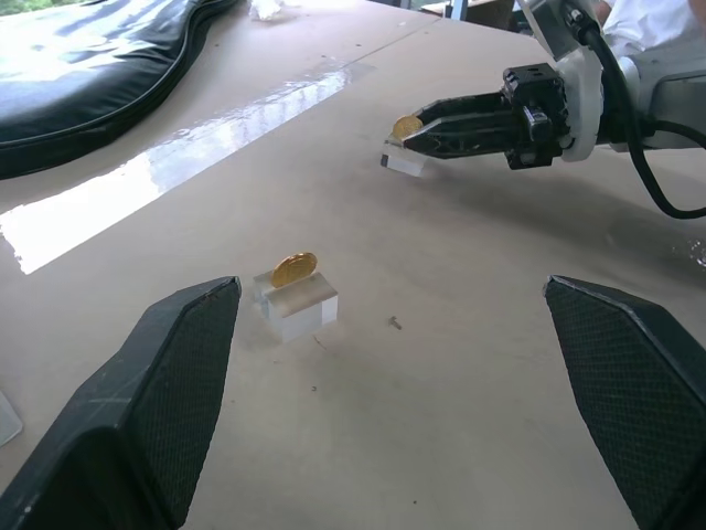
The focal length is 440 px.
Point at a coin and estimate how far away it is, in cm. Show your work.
Pixel: (295, 267)
Endpoints: (271, 277), (317, 258)
Size in the image = √((317 - 271)² + (277 - 258)²) = 50 px
Real size ≈ 2.2 cm
Distance = focal length · real size / size in the image = 440 · 2.2 / 50 = 19.4 cm
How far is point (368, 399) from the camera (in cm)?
17.4
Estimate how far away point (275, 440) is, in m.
0.16
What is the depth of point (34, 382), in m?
0.17
